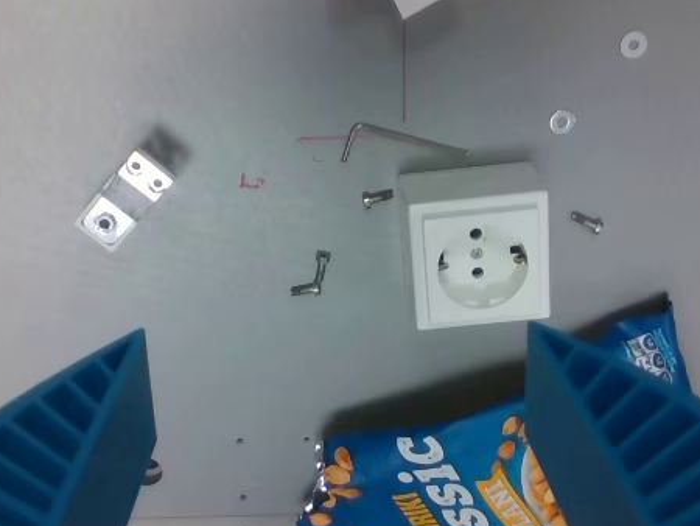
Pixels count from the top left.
> What is the depth value of the grey counter located at (30, 39), in inches? Just the number.
16.7
> How far away from the viewer does the small metal bracket located at (128, 195) sit, in inches? Just the number.
17.4
> The hex key located at (395, 136) is how far from the grey counter located at (30, 39), in inches? Just the number.
6.7
> What is the direct line distance between the small metal bracket located at (128, 195) and the white socket located at (478, 260), in inches? Just the number.
6.5
> What is the direct line distance between the spot at (641, 279) and the spot at (521, 154), in inches? Just the number.
3.7
> I want to know how far the white socket located at (478, 260) is from the camera. (in inches) Just the number.
16.9
> What's the depth to the hex key located at (395, 136), in inches? Just the number.
17.6
